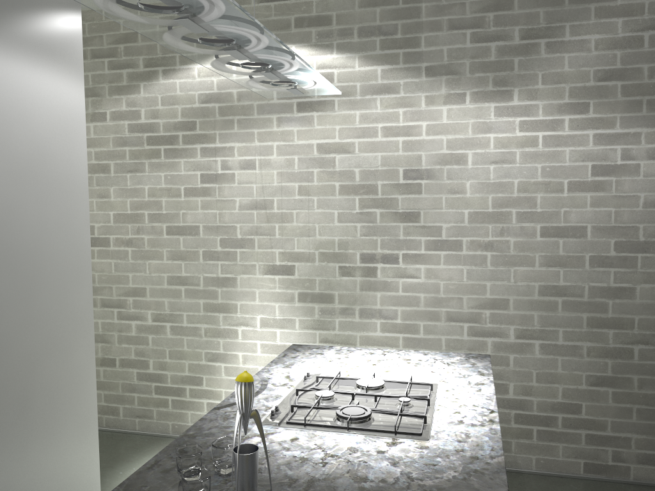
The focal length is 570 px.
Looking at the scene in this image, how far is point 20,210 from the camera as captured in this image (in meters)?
2.35

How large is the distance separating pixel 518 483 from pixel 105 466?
253 cm

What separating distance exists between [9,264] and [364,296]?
2.02m

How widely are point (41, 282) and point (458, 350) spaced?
2.34 meters

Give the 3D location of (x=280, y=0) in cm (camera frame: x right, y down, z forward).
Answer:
(-30, -155, 359)

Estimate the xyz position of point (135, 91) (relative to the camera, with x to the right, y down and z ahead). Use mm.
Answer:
(-1317, -1054, 3888)

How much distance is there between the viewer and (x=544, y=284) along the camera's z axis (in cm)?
334

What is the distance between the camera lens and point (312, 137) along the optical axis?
3.61 meters

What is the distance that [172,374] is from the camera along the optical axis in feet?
13.1

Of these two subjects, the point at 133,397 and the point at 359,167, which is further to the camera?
the point at 133,397

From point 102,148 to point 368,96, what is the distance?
6.28 feet

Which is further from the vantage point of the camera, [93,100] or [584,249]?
[93,100]

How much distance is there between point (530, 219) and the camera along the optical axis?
10.9 feet

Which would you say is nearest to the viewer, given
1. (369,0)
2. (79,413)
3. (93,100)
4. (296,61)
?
(296,61)

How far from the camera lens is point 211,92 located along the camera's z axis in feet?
12.3

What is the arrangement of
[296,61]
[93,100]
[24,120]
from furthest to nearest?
[93,100]
[24,120]
[296,61]

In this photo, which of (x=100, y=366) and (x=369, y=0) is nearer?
(x=369, y=0)

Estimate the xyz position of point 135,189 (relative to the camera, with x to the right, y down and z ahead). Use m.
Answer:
(-1.34, -0.39, 3.94)

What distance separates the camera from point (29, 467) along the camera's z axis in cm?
241

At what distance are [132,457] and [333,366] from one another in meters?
2.10

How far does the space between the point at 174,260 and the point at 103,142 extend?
970 mm

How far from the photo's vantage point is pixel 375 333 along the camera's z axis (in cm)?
361

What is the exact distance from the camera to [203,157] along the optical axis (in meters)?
3.80
